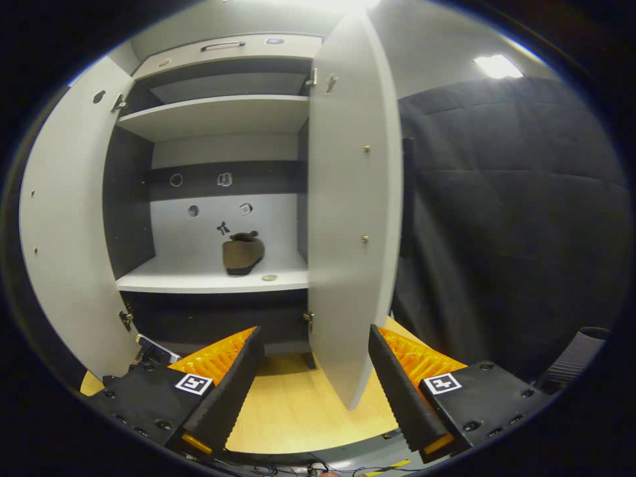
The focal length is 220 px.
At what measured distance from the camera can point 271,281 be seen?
41.6 cm

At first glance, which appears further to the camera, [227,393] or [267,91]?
[267,91]

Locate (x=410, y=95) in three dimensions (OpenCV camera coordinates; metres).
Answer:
(0.560, -0.989, 0.919)

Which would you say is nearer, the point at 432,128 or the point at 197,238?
the point at 197,238

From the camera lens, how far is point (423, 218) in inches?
38.31

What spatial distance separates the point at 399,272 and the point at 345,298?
0.998 metres

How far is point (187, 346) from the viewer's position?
1.246ft

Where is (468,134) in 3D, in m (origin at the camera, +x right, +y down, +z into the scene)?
(0.667, -0.533, 0.659)

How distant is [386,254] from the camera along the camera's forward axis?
17.1 cm

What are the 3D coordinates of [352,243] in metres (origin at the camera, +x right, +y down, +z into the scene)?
(0.038, 0.006, 0.230)

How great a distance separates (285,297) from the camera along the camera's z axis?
680 millimetres

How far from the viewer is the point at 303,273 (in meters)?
0.474

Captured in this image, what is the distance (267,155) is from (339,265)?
52.0 cm

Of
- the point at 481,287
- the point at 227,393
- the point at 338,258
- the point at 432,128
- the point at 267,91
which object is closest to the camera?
the point at 227,393

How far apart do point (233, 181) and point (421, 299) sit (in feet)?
3.466

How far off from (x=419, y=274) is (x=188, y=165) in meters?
1.150

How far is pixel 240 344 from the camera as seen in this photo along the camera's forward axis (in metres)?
0.112

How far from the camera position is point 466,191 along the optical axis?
728mm

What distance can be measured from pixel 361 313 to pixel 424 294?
93.2cm

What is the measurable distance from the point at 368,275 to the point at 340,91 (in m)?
0.267

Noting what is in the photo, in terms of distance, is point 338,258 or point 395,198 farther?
point 338,258

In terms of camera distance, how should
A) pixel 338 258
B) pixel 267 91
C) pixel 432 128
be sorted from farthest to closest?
pixel 432 128, pixel 267 91, pixel 338 258

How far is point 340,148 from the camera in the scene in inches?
9.51
